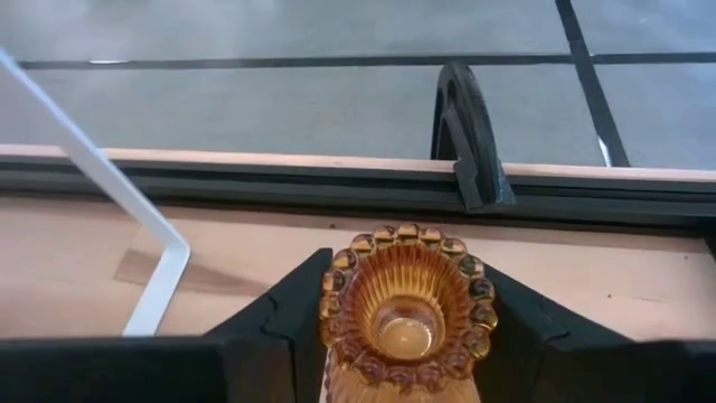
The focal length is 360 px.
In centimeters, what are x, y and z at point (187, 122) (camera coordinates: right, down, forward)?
(-61.7, -29.3, 129.8)

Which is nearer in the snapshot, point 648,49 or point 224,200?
point 224,200

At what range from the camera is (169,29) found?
5.667 feet

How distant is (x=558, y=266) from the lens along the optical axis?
17.0cm

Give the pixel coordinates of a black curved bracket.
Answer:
[470,134]

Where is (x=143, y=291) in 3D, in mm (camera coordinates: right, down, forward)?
(-109, 44, 183)

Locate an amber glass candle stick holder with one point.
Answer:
(403, 308)

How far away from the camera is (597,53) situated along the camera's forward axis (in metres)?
1.464

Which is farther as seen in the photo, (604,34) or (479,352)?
(604,34)

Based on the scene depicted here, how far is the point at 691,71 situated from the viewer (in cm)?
135.6

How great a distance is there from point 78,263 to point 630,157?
1.422 meters

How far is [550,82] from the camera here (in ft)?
4.558

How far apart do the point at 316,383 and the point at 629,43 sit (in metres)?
1.925

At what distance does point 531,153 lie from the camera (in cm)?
120.8

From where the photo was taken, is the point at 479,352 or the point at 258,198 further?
the point at 258,198

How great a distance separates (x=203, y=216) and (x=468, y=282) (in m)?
0.169

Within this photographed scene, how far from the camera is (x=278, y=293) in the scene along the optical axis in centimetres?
7.5

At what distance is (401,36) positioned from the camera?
157.7 cm

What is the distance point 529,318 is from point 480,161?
0.375ft
